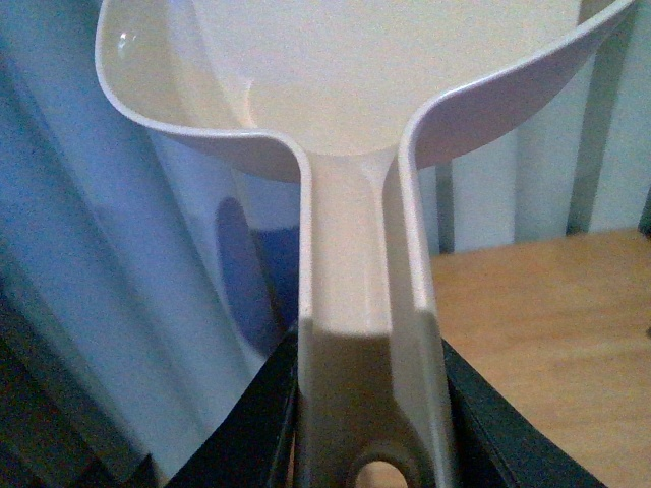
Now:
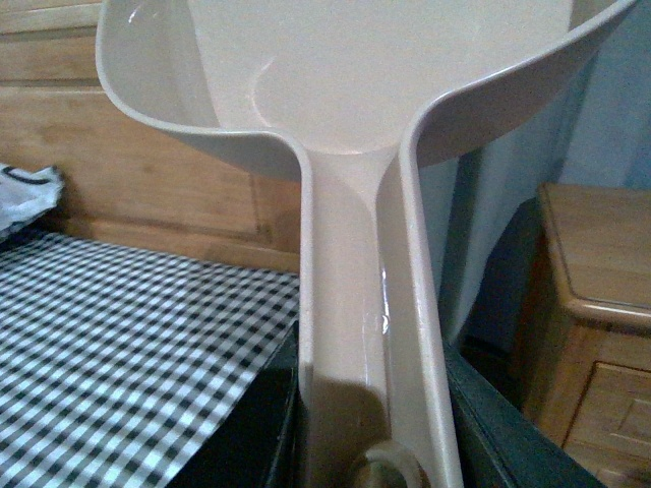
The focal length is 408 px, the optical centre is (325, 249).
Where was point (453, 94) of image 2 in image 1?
moved
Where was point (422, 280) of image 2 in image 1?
moved
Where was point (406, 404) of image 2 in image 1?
moved
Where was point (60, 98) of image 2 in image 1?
out of view
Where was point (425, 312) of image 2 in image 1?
moved
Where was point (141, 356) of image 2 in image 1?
out of view
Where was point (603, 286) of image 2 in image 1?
out of view
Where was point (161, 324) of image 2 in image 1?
out of view
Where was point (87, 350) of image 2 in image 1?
out of view
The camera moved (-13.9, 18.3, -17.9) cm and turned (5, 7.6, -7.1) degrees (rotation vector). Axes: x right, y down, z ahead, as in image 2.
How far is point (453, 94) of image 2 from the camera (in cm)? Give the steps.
Same point in image 1: it moved, so can't triangulate
Depth by eye ≈ 9.2 cm
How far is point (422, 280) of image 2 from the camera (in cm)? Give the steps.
Same point in image 1: it moved, so can't triangulate
Depth by eye ≈ 8.0 cm
